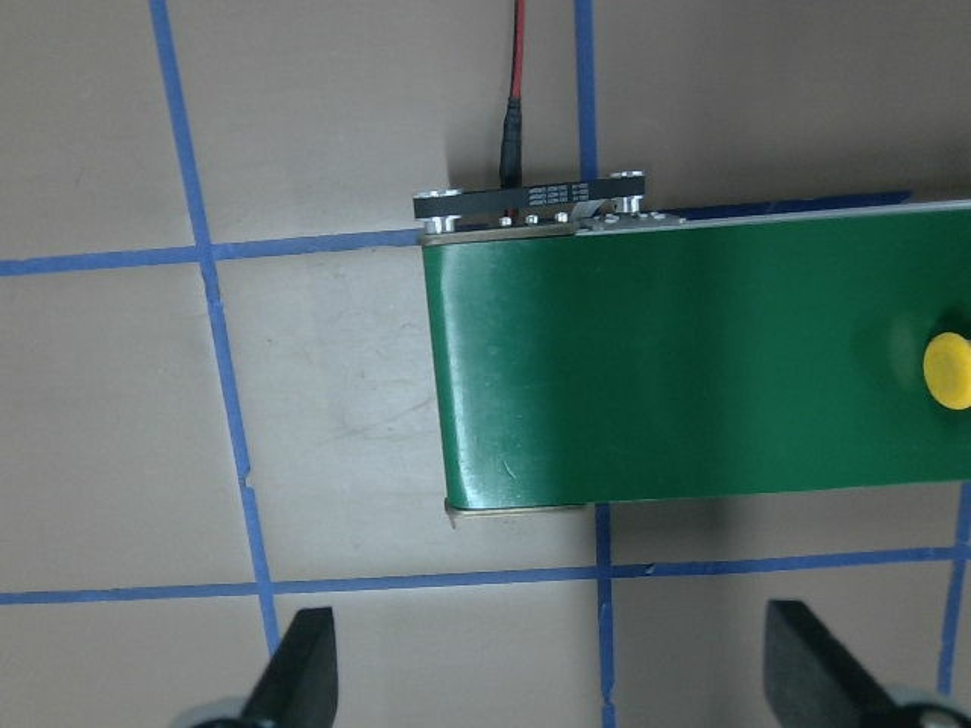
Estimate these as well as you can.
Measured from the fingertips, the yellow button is 11.9 inches away.
